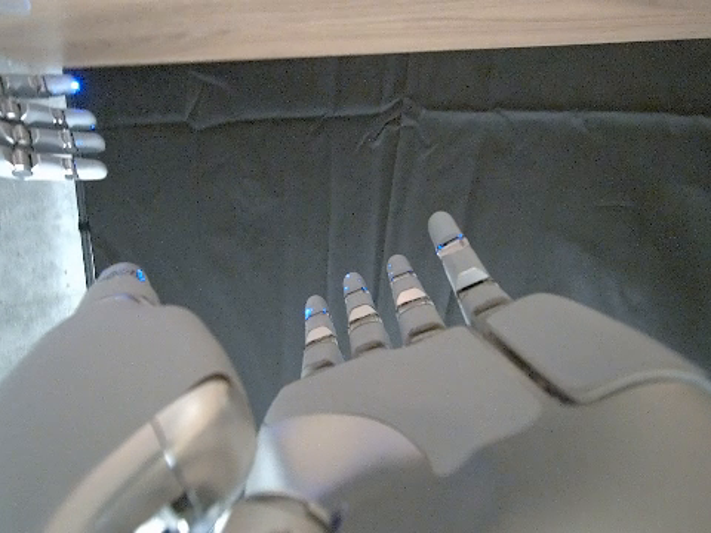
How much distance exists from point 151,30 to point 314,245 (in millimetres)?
372

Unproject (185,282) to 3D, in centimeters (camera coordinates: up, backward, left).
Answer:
(-3.0, -65.2, 35.4)

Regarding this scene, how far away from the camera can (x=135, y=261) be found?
697 millimetres

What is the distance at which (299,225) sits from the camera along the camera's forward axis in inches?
21.51

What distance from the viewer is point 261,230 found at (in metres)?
0.574

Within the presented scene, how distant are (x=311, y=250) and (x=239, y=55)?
309 millimetres

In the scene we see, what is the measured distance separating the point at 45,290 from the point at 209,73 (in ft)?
2.022

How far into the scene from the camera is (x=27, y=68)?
68.6 cm

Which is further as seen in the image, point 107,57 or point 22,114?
point 107,57

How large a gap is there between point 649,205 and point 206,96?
0.662m

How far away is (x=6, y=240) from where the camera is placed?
24.83 inches

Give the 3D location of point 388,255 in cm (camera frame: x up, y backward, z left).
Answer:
(1.5, -50.3, -4.7)

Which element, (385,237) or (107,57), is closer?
(385,237)

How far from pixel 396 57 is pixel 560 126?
0.736 feet

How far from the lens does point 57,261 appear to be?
730 millimetres

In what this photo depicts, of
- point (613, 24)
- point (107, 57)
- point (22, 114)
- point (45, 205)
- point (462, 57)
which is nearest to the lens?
point (22, 114)

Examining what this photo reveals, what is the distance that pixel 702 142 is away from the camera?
387 mm

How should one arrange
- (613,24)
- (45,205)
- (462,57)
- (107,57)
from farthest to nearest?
(45,205) > (107,57) > (462,57) > (613,24)

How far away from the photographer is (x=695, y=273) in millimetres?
392

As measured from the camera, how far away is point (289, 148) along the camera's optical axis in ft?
1.764

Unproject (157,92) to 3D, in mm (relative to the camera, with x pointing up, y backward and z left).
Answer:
(315, -624, 392)

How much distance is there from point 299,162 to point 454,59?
25.0 cm

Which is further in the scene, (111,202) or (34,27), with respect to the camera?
(111,202)
